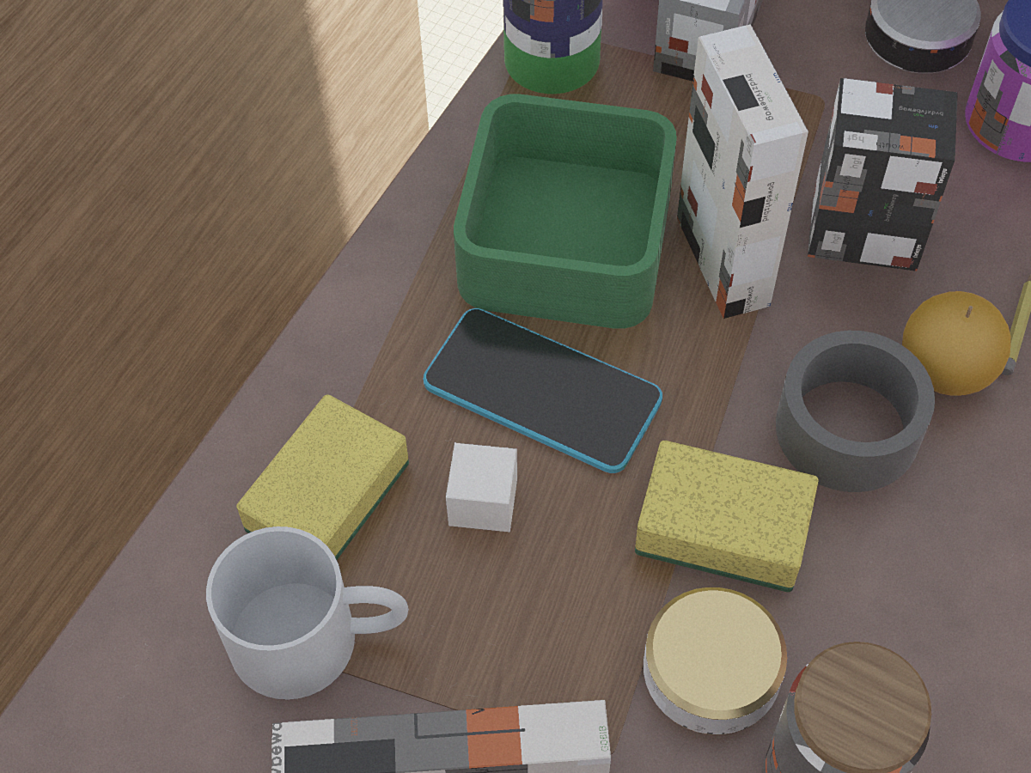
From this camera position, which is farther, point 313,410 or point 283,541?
point 313,410

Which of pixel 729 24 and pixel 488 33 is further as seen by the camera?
pixel 488 33

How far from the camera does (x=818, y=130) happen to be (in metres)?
1.206

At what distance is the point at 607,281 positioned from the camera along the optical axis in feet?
3.487

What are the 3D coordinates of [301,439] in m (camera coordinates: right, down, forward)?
(-0.139, 0.034, 1.024)

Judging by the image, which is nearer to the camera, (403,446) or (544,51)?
(403,446)

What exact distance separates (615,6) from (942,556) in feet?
1.750

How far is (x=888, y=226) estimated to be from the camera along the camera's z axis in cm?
109.7

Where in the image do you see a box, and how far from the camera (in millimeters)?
(739, 169), 992 millimeters

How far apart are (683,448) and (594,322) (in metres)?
0.138

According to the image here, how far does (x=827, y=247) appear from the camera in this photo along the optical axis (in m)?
1.128

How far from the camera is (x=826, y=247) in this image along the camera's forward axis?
1.129 m

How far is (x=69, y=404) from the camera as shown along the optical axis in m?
1.514

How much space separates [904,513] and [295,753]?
423 mm

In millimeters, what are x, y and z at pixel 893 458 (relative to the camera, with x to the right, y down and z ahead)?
(242, 46, 1007)

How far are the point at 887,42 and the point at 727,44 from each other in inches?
10.92

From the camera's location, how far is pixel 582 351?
43.28 inches

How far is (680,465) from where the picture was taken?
100.6cm

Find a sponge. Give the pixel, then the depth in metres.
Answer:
(327,476), 1.009 metres
